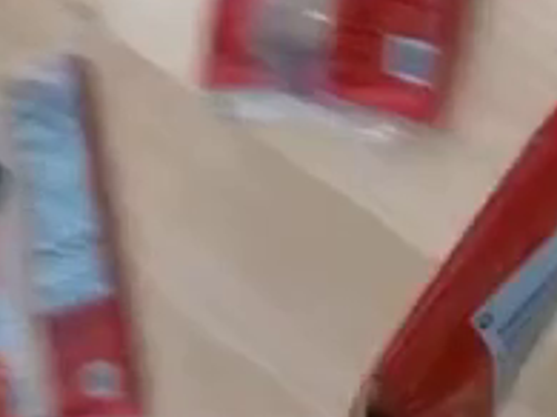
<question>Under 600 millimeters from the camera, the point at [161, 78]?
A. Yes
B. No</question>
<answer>A.</answer>
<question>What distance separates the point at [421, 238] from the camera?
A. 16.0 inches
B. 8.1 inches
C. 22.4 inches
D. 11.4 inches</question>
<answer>D.</answer>
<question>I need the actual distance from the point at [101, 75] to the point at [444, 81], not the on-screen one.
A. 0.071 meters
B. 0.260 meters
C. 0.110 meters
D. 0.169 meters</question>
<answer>D.</answer>
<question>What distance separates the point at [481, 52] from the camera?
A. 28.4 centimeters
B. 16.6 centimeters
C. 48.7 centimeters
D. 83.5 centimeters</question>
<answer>A.</answer>
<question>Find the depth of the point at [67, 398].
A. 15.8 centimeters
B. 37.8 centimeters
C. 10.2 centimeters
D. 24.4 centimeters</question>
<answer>B.</answer>
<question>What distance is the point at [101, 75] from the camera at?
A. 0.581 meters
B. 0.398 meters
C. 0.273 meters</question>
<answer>B.</answer>
